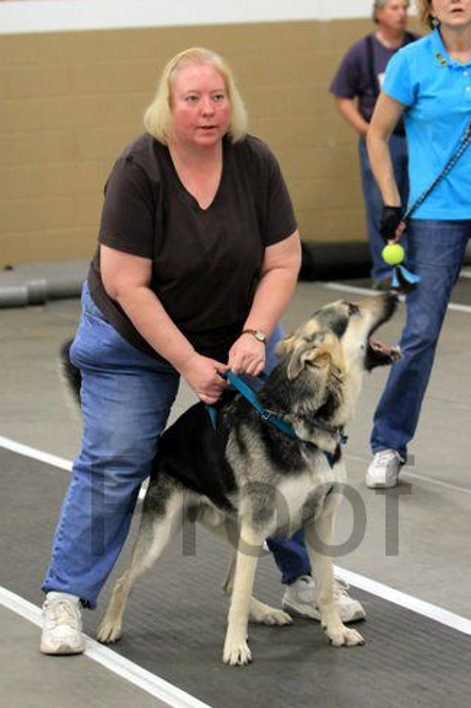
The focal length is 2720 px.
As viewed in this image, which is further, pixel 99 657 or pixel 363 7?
pixel 363 7

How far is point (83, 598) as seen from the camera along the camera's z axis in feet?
27.5

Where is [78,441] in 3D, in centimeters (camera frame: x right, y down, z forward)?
(-74, 41, 1277)

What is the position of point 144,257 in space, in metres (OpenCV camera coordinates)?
(-0.27, -0.28, 7.96)

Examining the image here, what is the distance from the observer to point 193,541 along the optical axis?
33.2 ft

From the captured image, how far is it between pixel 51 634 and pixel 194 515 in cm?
57

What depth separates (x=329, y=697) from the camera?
7676 mm

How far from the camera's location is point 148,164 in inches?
314

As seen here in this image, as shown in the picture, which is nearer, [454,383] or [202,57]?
[202,57]

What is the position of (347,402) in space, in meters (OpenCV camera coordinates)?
(0.33, 0.14, 7.97)

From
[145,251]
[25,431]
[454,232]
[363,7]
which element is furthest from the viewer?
[363,7]

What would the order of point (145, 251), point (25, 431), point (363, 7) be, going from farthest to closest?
point (363, 7)
point (25, 431)
point (145, 251)

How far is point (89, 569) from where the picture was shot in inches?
330

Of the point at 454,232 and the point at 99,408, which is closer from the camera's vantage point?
the point at 99,408

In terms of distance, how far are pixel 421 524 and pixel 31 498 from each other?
1.73 m

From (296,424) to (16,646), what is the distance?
1.23 meters

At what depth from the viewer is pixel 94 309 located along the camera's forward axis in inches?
328

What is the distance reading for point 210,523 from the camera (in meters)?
8.34

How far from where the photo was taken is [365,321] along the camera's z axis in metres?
8.12

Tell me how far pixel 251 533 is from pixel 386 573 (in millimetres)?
1689

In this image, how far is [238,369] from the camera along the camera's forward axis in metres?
8.01

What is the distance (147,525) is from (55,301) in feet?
36.8

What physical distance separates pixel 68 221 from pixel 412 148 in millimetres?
8859
